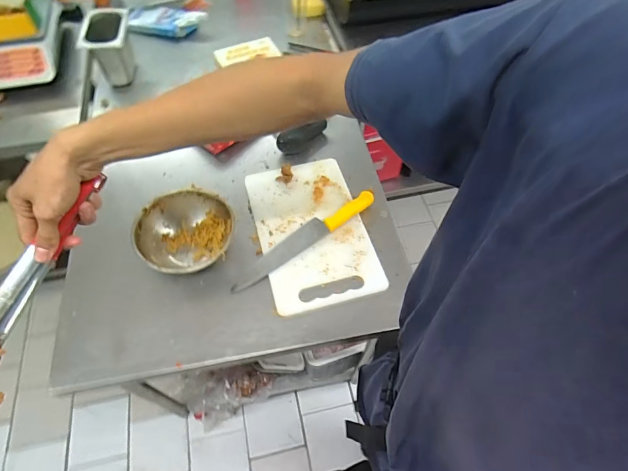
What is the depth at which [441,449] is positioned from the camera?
39.6 cm

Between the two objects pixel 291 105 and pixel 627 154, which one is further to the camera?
pixel 291 105

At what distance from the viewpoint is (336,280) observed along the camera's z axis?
0.791 metres

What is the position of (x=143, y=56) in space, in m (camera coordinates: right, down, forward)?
(-0.534, -0.561, 1.199)

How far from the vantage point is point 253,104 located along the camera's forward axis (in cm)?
38.8

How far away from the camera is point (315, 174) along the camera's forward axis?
93.2 cm

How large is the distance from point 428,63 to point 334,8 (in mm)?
1245

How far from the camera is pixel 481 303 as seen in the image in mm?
283

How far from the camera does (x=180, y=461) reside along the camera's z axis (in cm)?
137.5

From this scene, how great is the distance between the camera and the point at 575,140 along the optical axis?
21.4cm

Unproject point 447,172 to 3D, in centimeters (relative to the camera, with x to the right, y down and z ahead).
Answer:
(12.6, -5.9, 36.1)

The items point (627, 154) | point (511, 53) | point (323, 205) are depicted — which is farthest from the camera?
point (323, 205)

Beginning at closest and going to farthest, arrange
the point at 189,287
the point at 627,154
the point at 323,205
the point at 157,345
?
the point at 627,154 < the point at 157,345 < the point at 189,287 < the point at 323,205

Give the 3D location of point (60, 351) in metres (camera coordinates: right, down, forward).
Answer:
(-0.463, 0.212, 0.698)

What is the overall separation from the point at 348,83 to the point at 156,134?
0.207m

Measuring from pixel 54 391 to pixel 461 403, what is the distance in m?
0.695

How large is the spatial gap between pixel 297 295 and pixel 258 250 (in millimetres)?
132

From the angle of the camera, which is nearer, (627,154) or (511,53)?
(627,154)

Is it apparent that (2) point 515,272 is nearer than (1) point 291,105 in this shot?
Yes

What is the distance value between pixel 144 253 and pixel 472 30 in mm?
696

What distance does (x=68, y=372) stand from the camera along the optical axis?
2.249 ft

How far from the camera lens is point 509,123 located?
25.1cm

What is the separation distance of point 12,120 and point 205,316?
0.862m
